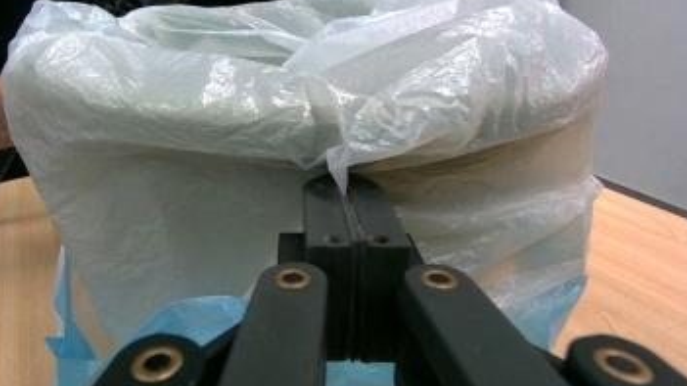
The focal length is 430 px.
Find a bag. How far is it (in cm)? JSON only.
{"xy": [417, 83], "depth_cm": 10.4}
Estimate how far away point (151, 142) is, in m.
0.105
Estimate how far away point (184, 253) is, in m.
0.137
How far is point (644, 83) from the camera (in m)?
1.472
